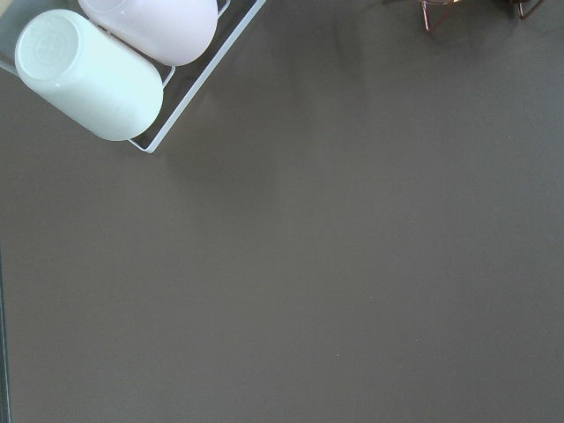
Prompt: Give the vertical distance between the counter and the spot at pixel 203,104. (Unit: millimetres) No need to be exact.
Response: The spot at pixel 203,104 is 0 millimeters above the counter.

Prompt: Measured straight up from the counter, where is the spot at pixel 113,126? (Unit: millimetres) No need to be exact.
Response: Relative to the counter, the height of the spot at pixel 113,126 is 105 millimeters.

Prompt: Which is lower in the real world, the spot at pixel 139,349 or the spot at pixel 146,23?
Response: Of the spot at pixel 139,349 and the spot at pixel 146,23, the spot at pixel 139,349 is lower.

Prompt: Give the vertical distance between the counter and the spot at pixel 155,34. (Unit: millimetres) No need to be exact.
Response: Relative to the counter, the height of the spot at pixel 155,34 is 125 millimeters.

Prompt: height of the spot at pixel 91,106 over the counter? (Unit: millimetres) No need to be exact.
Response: Relative to the counter, the height of the spot at pixel 91,106 is 130 millimeters.

